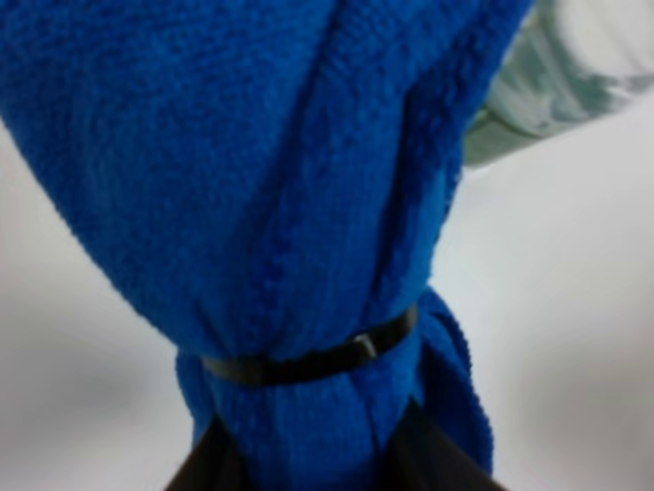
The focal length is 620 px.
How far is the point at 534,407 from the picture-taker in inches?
11.73

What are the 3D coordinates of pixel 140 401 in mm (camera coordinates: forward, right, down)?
(257, -76, 66)

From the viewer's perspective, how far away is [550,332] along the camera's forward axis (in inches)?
11.98

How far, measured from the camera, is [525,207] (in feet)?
1.008

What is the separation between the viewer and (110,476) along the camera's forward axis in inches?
9.94

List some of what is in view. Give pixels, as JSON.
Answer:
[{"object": "cloth", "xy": [257, 153]}]

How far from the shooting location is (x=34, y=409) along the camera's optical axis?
0.248 m

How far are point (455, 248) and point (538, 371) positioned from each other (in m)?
0.072

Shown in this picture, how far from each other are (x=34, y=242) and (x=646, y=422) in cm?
29.7

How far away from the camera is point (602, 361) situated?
309 mm

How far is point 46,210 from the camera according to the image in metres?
0.254

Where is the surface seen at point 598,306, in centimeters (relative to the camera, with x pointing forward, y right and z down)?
(31.2, 13.5, 3.2)

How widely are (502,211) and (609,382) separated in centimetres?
10.0

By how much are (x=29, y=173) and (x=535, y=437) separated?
0.254 metres

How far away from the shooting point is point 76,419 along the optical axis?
251 mm
